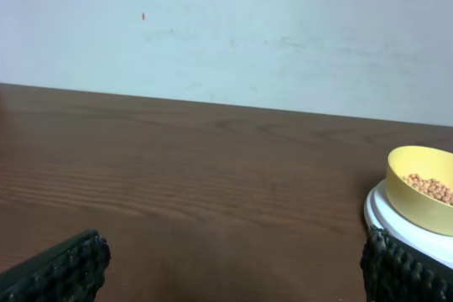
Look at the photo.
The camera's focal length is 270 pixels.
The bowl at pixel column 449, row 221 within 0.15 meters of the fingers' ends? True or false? False
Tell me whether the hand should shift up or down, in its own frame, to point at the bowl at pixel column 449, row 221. Down
